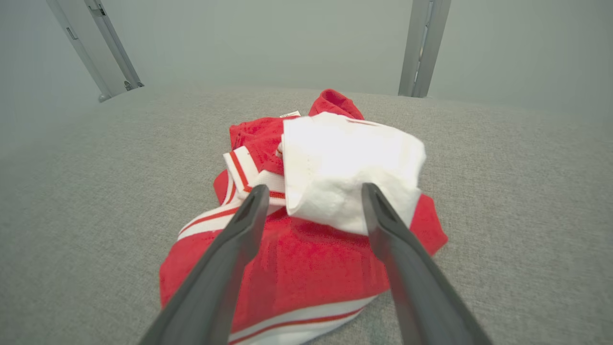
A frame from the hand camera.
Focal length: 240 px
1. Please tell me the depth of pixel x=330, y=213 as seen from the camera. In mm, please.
111 millimetres
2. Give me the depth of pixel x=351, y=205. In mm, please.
111 millimetres
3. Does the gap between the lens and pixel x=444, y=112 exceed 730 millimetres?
no
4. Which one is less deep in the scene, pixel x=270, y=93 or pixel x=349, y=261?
pixel x=349, y=261
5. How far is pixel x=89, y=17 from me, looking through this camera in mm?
769 millimetres
